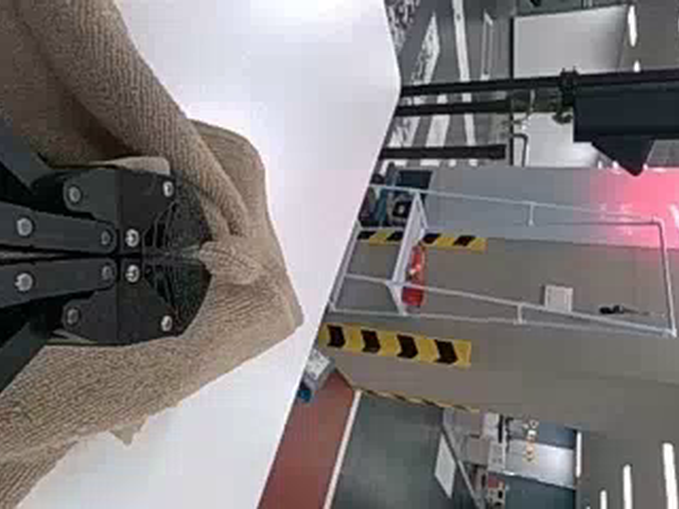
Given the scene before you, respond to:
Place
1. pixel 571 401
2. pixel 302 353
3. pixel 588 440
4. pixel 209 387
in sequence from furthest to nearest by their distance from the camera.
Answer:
pixel 588 440
pixel 571 401
pixel 302 353
pixel 209 387

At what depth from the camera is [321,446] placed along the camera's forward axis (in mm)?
2602

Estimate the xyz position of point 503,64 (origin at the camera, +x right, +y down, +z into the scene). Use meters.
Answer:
(3.259, -3.758, 8.865)

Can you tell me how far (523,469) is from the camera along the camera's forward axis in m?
12.312

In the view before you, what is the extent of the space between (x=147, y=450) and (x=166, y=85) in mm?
273

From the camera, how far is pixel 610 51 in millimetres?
8295

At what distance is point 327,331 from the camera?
93.99 inches

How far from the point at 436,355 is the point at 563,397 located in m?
0.649

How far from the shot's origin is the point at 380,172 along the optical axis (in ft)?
9.699

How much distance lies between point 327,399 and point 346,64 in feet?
7.492

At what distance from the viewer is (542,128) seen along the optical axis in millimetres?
9152

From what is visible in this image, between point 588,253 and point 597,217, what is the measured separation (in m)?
0.217

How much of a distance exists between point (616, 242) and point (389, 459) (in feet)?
8.947

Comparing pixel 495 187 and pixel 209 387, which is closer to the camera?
pixel 209 387

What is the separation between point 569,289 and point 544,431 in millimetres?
12090

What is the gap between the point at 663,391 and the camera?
1804mm

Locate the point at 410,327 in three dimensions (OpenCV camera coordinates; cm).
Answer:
(35.0, 35.6, 222.8)

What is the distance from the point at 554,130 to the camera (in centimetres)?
899.4

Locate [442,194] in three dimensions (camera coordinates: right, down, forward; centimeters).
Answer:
(50.8, -29.7, 223.1)

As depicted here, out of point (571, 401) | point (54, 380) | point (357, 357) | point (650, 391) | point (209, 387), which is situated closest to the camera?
point (54, 380)

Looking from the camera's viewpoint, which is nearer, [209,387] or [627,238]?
[209,387]

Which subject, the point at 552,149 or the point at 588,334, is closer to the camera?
the point at 588,334

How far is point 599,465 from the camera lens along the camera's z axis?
9.429 m
